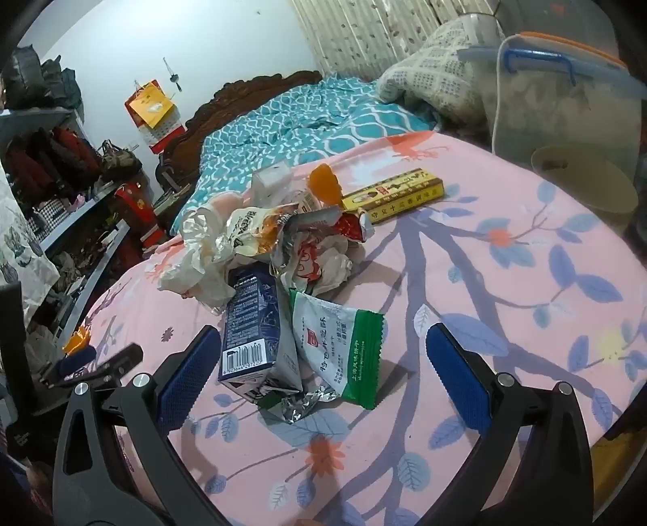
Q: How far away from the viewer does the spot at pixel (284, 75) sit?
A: about 187.7 cm
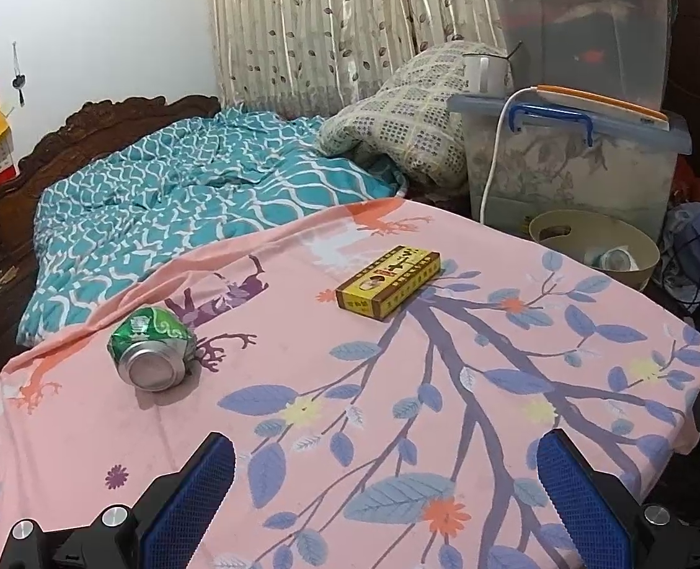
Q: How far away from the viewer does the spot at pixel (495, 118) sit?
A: about 62.8 cm
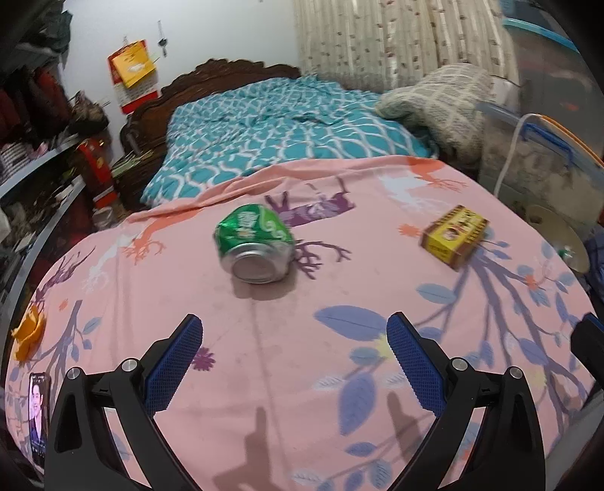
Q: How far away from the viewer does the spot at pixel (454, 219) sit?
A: about 26.6 cm
